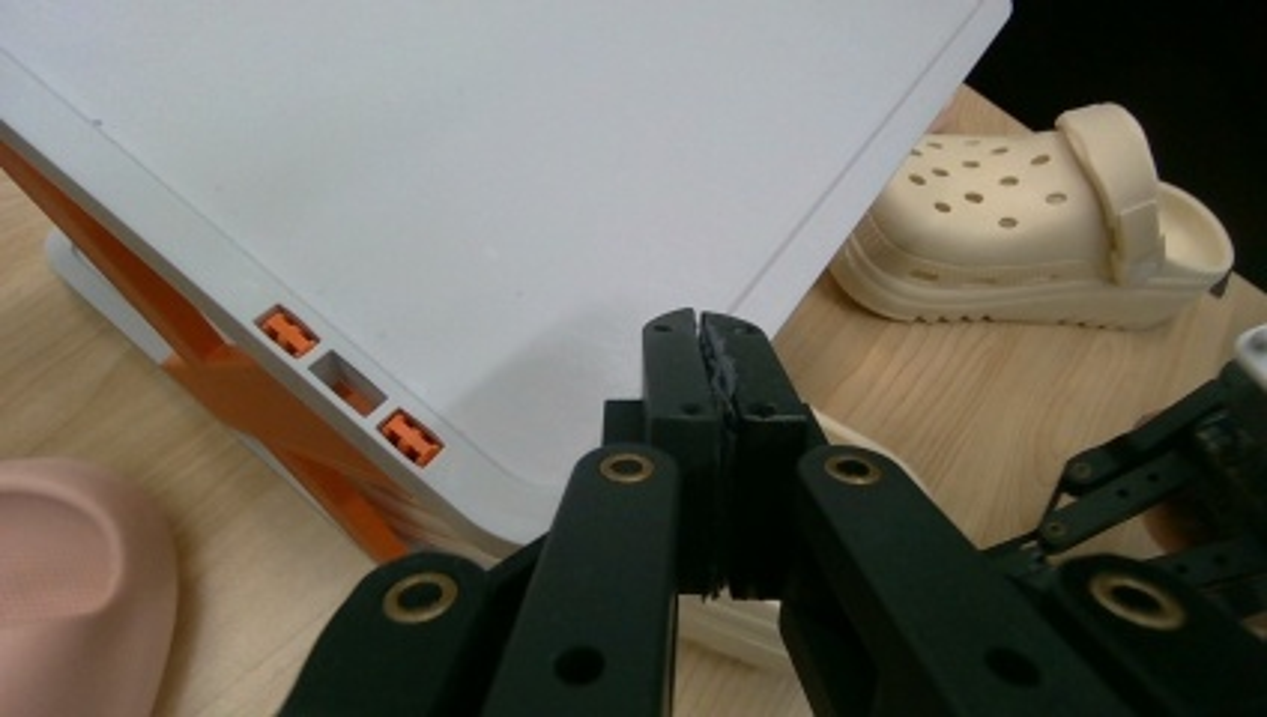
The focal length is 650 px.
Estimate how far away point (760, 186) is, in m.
0.177
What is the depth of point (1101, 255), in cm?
34.2
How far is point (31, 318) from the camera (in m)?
0.259
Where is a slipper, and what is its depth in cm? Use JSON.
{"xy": [1026, 228], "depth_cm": 32.5}
